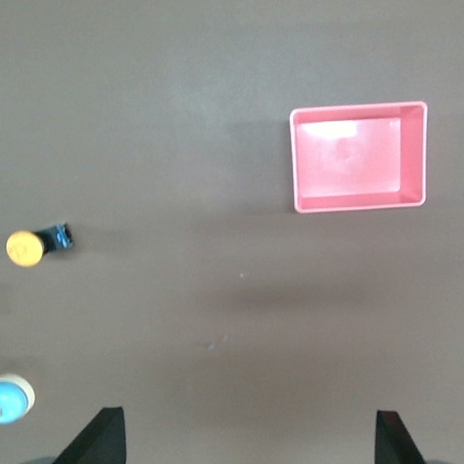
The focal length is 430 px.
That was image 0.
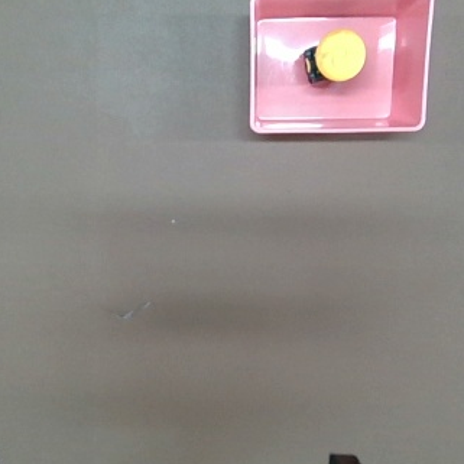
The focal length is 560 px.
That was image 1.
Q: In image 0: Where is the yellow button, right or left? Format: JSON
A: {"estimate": "left"}
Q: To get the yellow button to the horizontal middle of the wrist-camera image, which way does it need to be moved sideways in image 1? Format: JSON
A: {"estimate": "left"}
